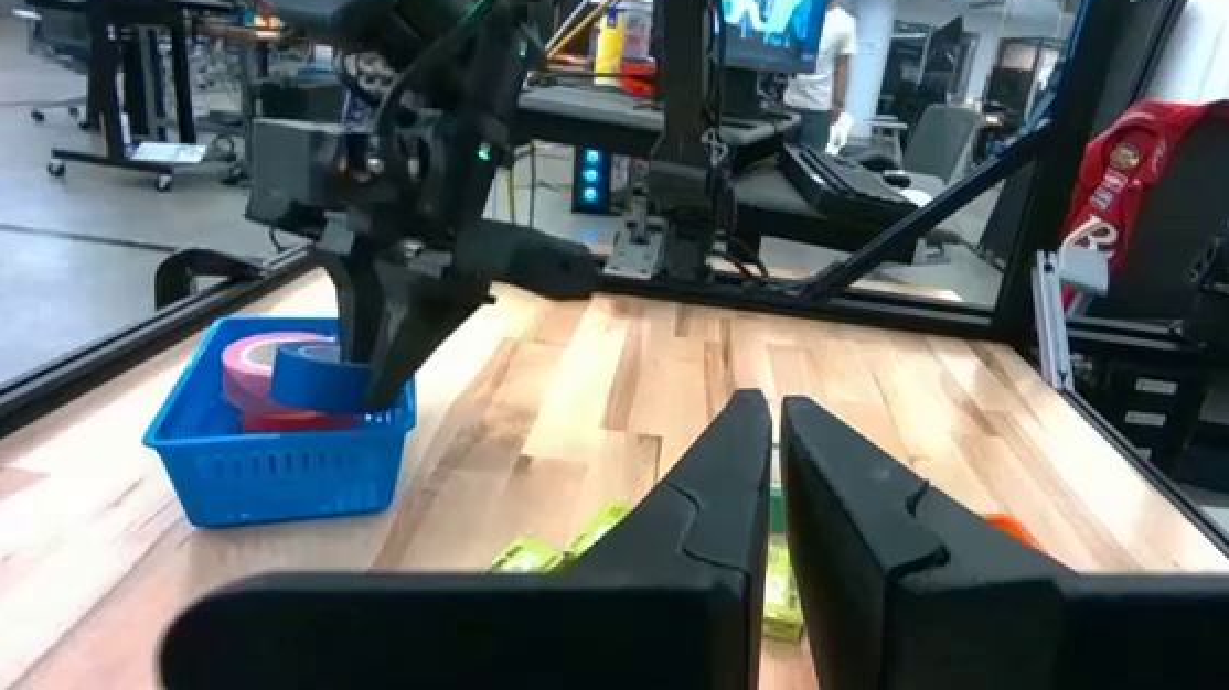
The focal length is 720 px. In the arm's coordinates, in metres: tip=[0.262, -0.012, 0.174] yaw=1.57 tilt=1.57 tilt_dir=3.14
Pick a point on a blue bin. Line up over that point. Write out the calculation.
Blue bin: pixel (250, 479)
Spot straight below the gripper: below the image
Offset right in the image ~ -0.219 m
Offset up in the image ~ 0.208 m
Image right, in the arm's axes = (cos(yaw), sin(yaw)) = (cos(1.57), sin(1.57)) = (0.001, 1.000)
Image up, in the arm's axes = (-sin(yaw), cos(yaw)) = (-1.000, 0.001)
Move = offset right * image right + offset up * image up = -0.219 * (0.001, 1.000) + 0.208 * (-1.000, 0.001) = (-0.208, -0.219) m
Goal = tip + move = (0.262, -0.012) + (-0.208, -0.219) = (0.054, -0.231) m
Distance to move = sqrt((-0.208)**2 + (-0.219)**2) = 0.302 m
Lined up before moving (within 0.02 m)? 0.302 >= 0.02, so no
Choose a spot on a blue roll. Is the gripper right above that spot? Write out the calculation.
Blue roll: pixel (318, 382)
Spot straight below the gripper: below the image
Offset right in the image ~ -0.188 m
Offset up in the image ~ 0.220 m
Image right, in the arm's axes = (cos(yaw), sin(yaw)) = (cos(1.57), sin(1.57)) = (0.001, 1.000)
Image up, in the arm's axes = (-sin(yaw), cos(yaw)) = (-1.000, 0.001)
Move = offset right * image right + offset up * image up = -0.188 * (0.001, 1.000) + 0.220 * (-1.000, 0.001) = (-0.220, -0.188) m
Goal = tip + move = (0.262, -0.012) + (-0.220, -0.188) = (0.042, -0.200) m
Distance to move = sqrt((-0.220)**2 + (-0.188)**2) = 0.289 m
Lined up (within 0.02 m)? 0.289 >= 0.02, so no
